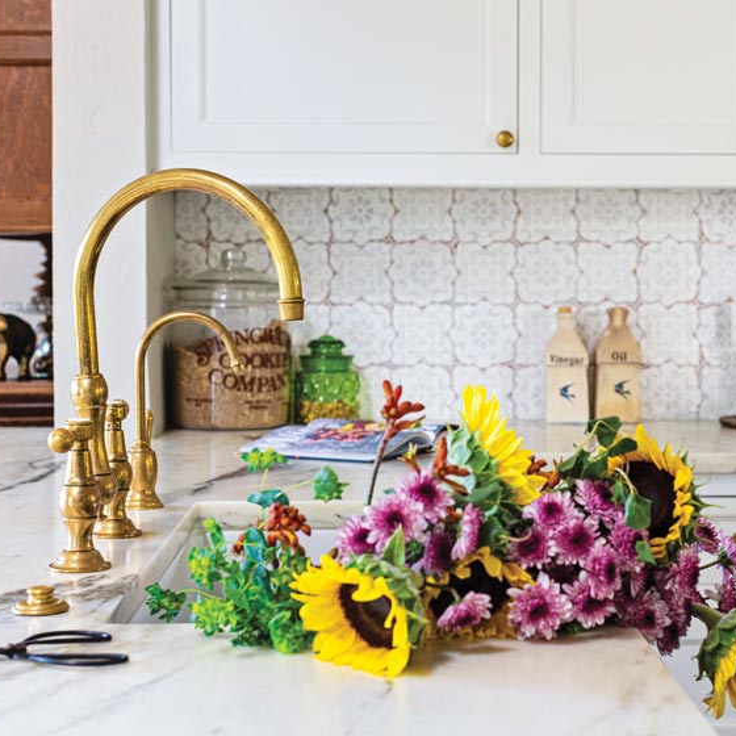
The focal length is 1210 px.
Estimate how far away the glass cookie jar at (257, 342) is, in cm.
261.1
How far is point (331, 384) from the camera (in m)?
2.756
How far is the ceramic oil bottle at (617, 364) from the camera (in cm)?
272.3
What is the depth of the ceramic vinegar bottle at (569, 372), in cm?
270.1
